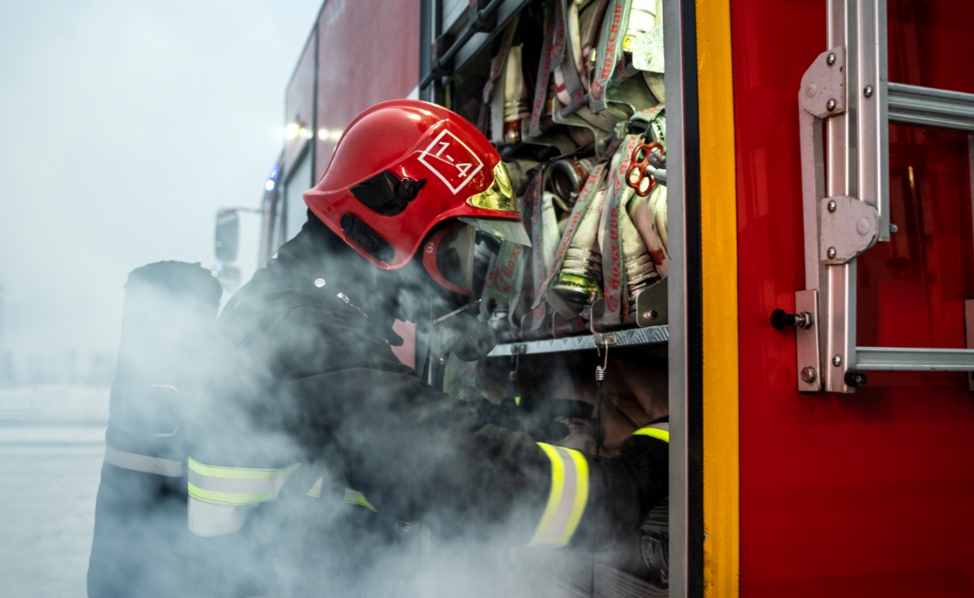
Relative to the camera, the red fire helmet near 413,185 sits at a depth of 138.3 cm.
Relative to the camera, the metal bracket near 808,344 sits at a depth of 95.9 cm.
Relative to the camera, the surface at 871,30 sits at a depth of 95.1 cm.
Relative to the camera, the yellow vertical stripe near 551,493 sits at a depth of 107.2 cm.
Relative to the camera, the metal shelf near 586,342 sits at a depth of 145.1 cm.
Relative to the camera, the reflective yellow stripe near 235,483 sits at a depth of 114.2 cm.
